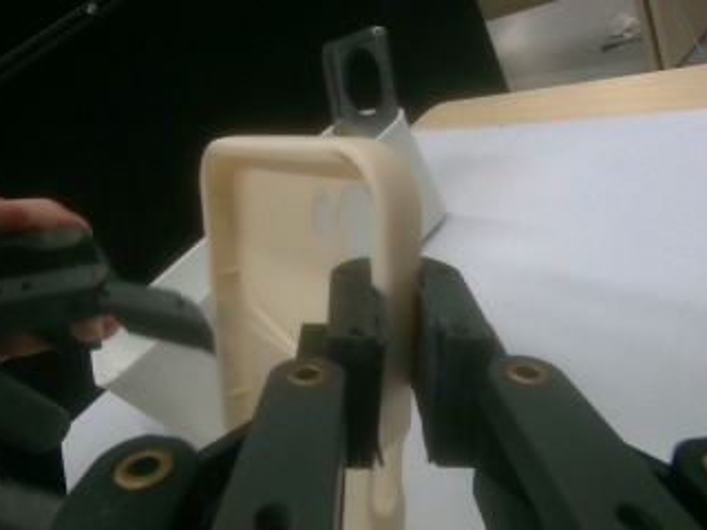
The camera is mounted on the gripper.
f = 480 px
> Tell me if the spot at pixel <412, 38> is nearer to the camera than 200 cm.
yes
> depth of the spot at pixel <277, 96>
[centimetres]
107.5 cm
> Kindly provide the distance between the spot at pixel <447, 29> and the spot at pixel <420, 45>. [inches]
3.8 in
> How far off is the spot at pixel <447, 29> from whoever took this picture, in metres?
1.262 m
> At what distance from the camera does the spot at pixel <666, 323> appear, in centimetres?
22.6 cm
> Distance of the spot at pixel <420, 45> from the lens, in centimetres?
123.1 cm
